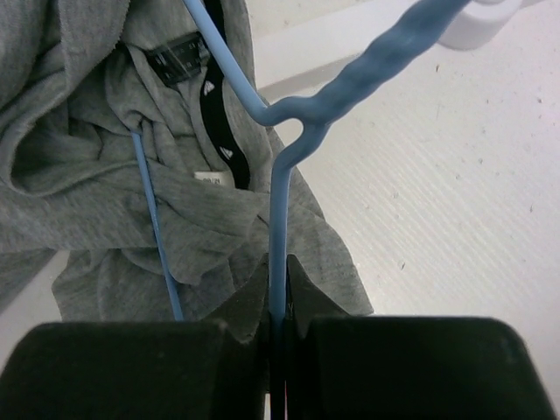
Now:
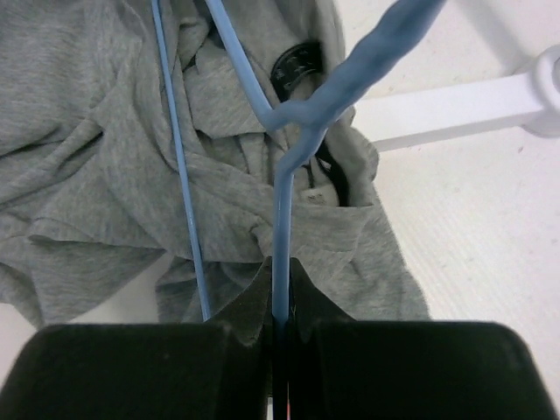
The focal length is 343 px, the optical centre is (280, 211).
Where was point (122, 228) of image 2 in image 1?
out of view
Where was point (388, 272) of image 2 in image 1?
[303, 226]
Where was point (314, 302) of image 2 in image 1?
on the gripper
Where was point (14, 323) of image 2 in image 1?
out of view
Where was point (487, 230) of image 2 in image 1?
[410, 162]
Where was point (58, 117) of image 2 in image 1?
out of view
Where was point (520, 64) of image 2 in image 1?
out of view
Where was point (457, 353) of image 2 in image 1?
on the gripper
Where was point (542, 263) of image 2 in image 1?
[469, 186]
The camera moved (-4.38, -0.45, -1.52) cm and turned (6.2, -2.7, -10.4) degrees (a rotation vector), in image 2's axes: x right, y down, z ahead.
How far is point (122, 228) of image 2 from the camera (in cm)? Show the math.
Same point in image 1: out of view, so can't triangulate
Depth by eye ≈ 16.8 cm
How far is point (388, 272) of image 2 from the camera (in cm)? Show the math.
Same point in image 1: (303, 226)
Lens distortion: small
Corrected for the turn = (303, 226) rotated by (-6.2, 2.7, 10.4) degrees = (313, 269)
Shift in x = 313 - 388 = -75 px
Pixels from centre = 313 - 280 = 33 px
Depth = (focal length * move right - pixels from centre * move ahead) / shift = (343 * (-4.38) - 33 * (-1.52)) / (-75) = (-1502.34 - (-50.16)) / (-75) = -1452.18 / (-75) = 19.4 cm
